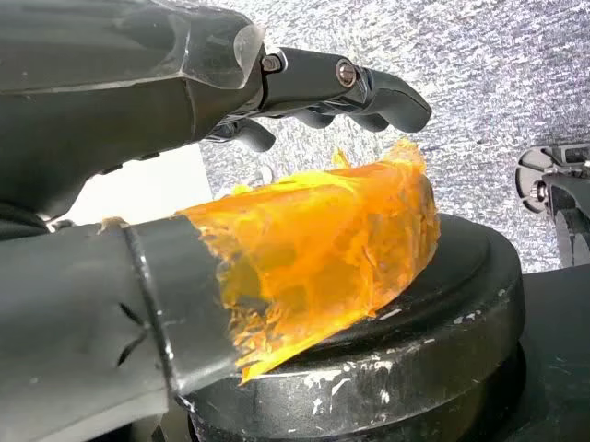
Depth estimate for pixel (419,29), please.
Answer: 57.6 centimeters
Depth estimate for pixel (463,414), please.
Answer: 9.1 centimeters
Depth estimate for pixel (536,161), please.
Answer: 49.3 centimeters
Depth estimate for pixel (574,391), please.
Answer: 9.9 centimeters
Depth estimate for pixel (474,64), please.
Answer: 53.1 centimeters
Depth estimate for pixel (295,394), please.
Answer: 8.1 centimeters
